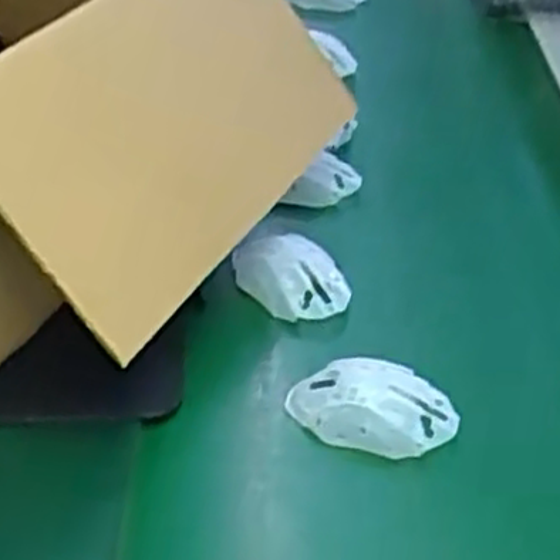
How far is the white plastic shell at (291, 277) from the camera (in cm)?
81.0
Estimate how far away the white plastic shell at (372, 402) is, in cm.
69.5
